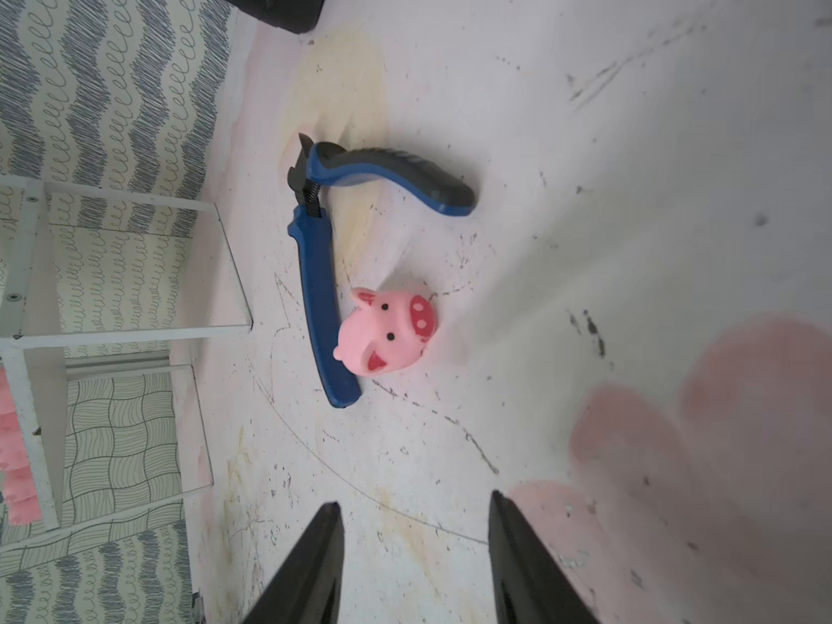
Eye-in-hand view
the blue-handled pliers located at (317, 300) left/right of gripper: left
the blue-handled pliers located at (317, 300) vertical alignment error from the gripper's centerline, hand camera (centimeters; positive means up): 0.3
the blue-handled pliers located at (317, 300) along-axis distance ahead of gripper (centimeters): 12.3
